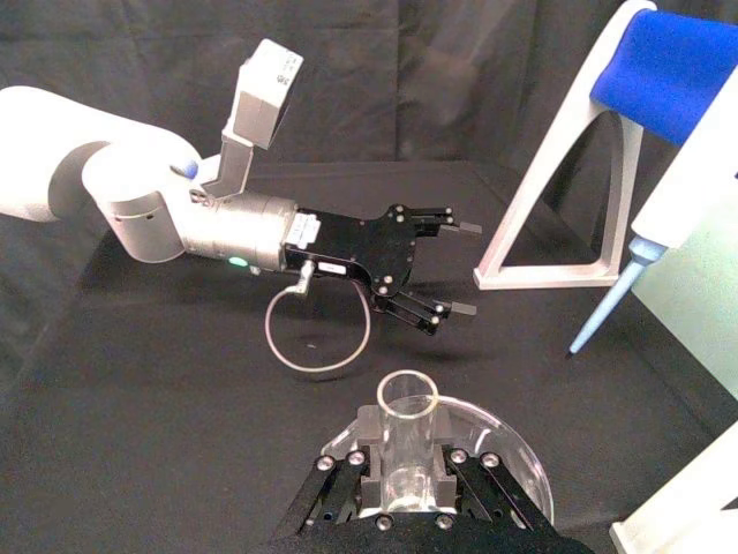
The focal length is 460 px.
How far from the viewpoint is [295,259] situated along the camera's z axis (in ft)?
1.13

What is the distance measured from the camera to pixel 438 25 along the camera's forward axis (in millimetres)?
646

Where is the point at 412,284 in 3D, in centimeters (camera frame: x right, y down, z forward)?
(4.9, 0.7, 50.2)

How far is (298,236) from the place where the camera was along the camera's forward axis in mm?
343

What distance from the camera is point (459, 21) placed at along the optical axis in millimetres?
643

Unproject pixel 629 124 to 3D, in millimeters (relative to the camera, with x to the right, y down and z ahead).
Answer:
(231, -136, 399)

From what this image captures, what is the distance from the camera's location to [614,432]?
0.36 meters

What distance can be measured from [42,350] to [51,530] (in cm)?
17.5

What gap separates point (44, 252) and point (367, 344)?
676 mm

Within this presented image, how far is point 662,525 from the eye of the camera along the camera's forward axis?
0.852 ft

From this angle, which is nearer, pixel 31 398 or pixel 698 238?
pixel 31 398

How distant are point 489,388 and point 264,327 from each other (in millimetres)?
214

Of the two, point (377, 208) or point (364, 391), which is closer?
point (364, 391)

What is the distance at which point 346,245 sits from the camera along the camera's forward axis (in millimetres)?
345

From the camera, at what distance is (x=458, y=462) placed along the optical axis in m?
0.14

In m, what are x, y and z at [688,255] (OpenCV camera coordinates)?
(0.537, -0.037, 0.753)

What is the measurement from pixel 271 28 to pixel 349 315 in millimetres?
445

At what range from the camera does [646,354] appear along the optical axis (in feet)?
1.41

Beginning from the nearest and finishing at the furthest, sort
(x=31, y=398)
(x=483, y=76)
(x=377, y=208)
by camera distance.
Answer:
1. (x=31, y=398)
2. (x=377, y=208)
3. (x=483, y=76)

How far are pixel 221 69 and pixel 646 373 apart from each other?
0.66 m

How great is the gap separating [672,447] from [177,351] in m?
0.42

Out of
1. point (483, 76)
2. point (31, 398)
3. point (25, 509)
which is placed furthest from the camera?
point (483, 76)
